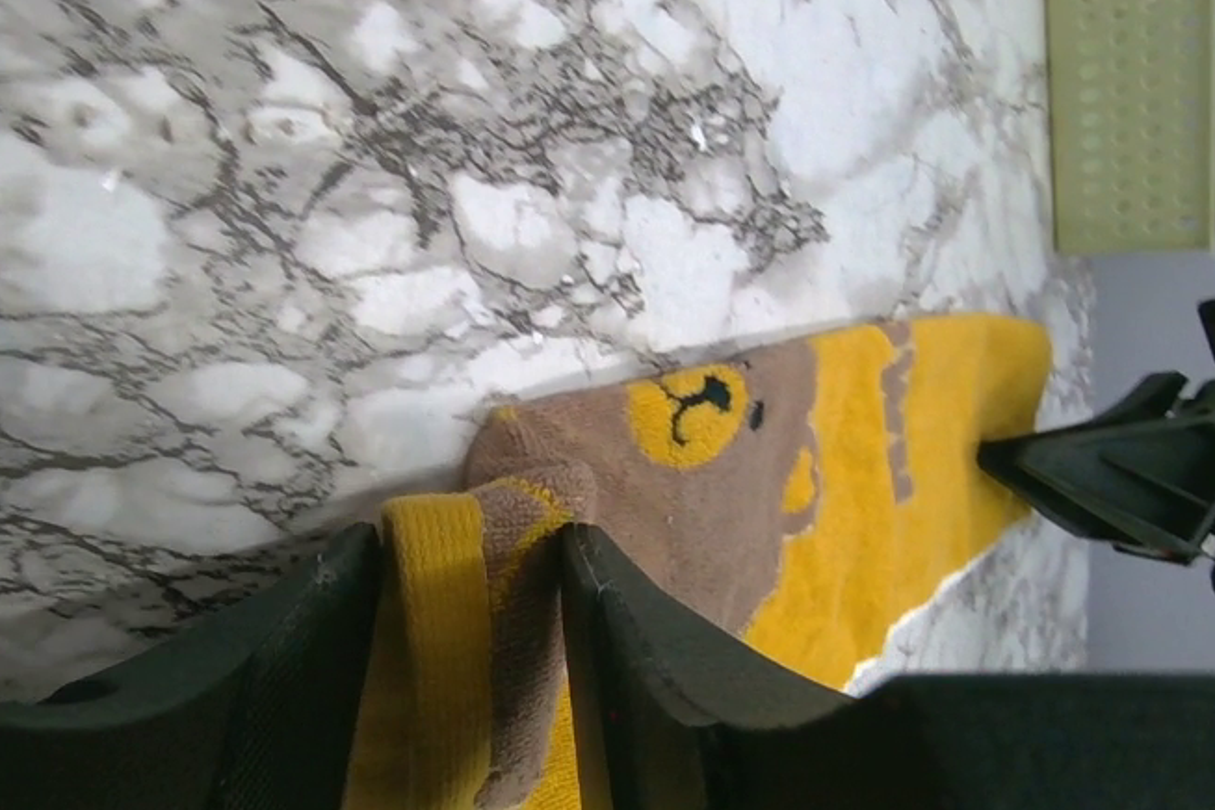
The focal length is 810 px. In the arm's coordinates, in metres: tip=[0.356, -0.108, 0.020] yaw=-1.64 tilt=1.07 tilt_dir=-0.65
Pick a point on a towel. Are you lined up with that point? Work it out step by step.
Towel: pixel (771, 472)
Going straight down, the gripper lands at: (463, 541)
Error right in the image: about 0.140 m
Error up in the image: about 0.004 m
Image right, in the arm's axes = (cos(yaw), sin(yaw)) = (cos(-1.64), sin(-1.64)) = (-0.069, -0.998)
Image up, in the arm's axes = (-sin(yaw), cos(yaw)) = (0.998, -0.069)
Move = error right * image right + error up * image up = 0.140 * (-0.069, -0.998) + 0.004 * (0.998, -0.069) = (-0.006, -0.140) m
New position = tip + move = (0.356, -0.108) + (-0.006, -0.140) = (0.350, -0.248) m
Distance to move = sqrt((-0.006)^2 + (-0.140)^2) = 0.140 m
Lined up (within 0.02 m)? 0.140 >= 0.02, so no
